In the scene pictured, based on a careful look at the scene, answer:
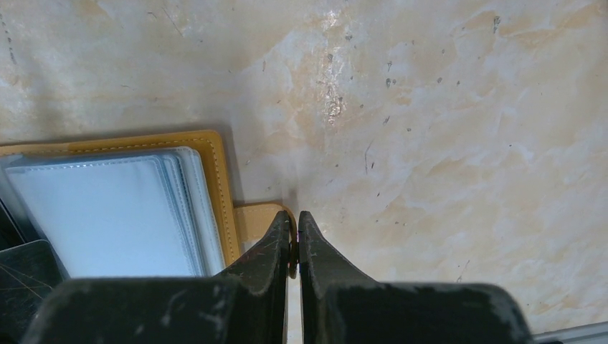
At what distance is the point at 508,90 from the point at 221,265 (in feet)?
0.542

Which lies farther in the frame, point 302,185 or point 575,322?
point 575,322

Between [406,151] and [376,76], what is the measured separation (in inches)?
1.69

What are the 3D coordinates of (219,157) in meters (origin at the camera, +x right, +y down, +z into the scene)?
(-0.037, -0.007, 0.136)

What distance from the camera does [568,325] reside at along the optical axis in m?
0.276

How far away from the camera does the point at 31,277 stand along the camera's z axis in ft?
0.421

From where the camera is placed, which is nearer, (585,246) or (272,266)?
(272,266)

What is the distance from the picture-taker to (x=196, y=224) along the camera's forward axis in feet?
0.451

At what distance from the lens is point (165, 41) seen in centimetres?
11.4

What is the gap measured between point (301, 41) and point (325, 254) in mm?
83

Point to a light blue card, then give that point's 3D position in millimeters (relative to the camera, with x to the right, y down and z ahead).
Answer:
[100,216], at (-84, 17, 126)

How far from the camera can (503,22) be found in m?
0.134

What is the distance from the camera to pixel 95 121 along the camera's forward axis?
0.401 ft

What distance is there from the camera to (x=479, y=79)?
0.474 feet

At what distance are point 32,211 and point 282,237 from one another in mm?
102

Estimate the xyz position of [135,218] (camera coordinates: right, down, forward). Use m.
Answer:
(-0.071, 0.018, 0.129)

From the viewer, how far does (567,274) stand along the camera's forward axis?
0.778ft

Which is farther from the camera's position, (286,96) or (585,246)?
(585,246)
